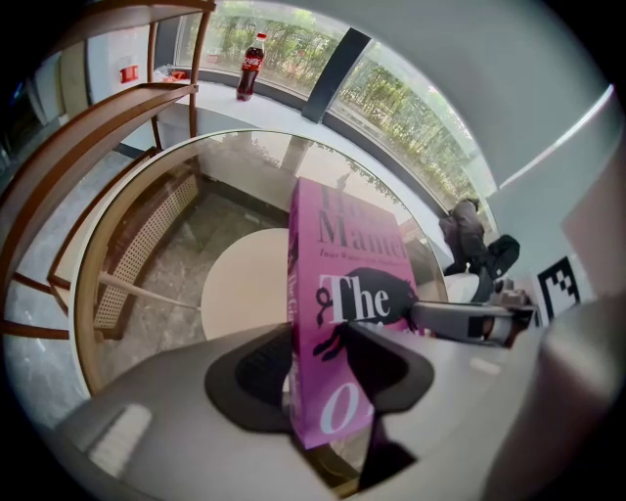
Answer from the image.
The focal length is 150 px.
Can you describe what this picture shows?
A gripper with dark fingers is at a pink-purple book over a round glass table, with a wooden shelf on the left and a bottle of dark drink on a windowsill in front of a window.
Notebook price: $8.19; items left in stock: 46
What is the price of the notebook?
$8.19
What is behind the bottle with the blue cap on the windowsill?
The bottle's cap is actually red, and behind it is a window with greenery outside.
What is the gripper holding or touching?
A pink-purple book
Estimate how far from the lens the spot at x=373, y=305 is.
0.121 m
